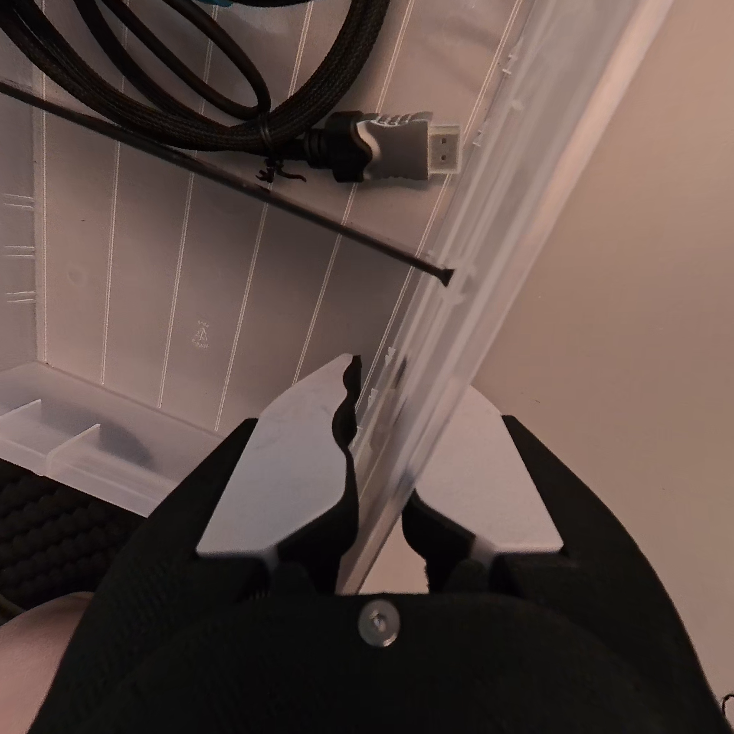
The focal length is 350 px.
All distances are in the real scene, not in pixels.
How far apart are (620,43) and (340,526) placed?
0.337 ft

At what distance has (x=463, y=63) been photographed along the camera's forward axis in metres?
0.128

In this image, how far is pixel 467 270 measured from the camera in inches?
3.58

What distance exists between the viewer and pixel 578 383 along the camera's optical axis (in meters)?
0.154

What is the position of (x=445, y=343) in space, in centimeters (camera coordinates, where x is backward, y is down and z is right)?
(-8.6, -0.6, 2.0)

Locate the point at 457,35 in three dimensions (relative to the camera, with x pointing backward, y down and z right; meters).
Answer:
(-0.126, -0.116, 0.032)

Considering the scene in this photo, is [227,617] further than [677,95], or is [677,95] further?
[677,95]

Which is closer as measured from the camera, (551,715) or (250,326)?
(551,715)

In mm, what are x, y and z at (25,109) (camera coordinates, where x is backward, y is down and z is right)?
(-159, -108, -143)

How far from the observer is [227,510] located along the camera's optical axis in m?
0.071

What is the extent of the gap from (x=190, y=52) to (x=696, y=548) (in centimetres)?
32.1

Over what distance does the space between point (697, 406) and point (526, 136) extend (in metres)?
0.144

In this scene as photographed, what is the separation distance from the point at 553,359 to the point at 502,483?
100mm

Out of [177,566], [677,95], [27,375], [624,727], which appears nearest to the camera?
[624,727]

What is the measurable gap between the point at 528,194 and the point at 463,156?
0.074 metres

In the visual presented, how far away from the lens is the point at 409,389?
0.103 meters

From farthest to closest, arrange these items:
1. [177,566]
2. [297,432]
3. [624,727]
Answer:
[297,432], [177,566], [624,727]

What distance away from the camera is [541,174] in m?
0.069

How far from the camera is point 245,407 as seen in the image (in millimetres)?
191

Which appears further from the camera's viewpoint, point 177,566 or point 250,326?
point 250,326

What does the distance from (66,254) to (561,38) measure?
216mm

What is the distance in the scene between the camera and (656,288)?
136mm

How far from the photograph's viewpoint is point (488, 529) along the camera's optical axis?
2.54 inches
